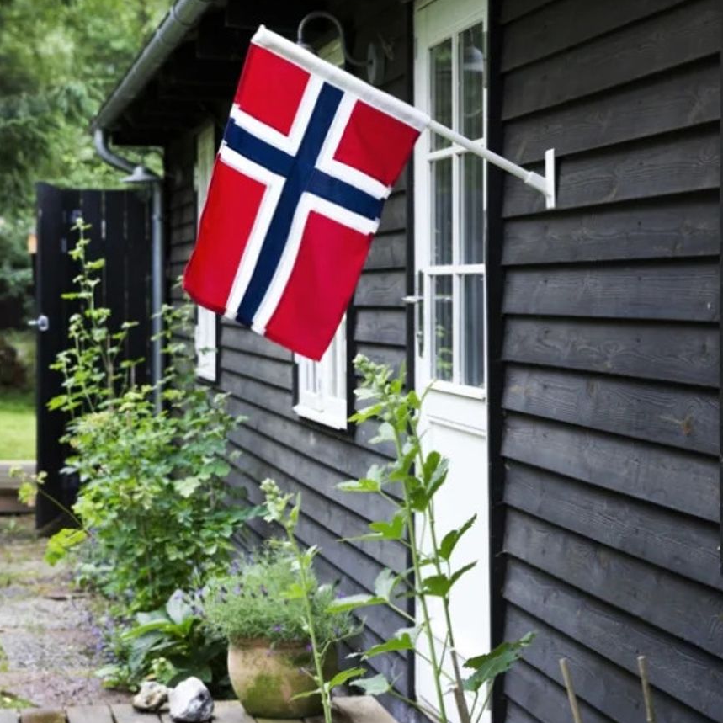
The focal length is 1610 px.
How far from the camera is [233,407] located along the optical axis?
9121 mm

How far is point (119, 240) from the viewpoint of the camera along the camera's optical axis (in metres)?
11.5

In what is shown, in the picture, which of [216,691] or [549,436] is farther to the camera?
[216,691]

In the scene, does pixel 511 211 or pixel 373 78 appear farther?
pixel 373 78

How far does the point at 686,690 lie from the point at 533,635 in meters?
0.34

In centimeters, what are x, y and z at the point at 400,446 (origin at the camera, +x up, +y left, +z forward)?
(-17, -8, 322)

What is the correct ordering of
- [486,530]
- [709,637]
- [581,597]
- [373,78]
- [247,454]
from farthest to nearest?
[247,454], [373,78], [486,530], [581,597], [709,637]

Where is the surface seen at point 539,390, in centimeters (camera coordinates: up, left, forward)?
(-7, -45, 407)

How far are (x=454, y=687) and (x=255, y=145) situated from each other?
4.58 ft

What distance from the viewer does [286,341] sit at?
3848 mm

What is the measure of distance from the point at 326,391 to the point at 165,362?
4.86m

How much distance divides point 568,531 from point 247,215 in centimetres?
108

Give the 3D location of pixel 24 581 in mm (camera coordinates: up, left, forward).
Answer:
(-1265, 1938, 9212)

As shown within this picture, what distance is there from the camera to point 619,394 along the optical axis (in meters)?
3.55

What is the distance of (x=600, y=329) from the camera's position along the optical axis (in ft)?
12.0

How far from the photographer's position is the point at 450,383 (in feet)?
16.2

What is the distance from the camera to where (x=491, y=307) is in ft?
14.5

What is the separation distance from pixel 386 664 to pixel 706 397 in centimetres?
278

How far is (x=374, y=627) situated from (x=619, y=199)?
8.56 ft

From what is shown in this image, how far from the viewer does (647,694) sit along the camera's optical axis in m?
2.81

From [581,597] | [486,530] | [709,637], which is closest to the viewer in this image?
[709,637]

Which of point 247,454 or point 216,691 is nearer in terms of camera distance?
point 216,691

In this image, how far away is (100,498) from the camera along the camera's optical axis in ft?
24.5
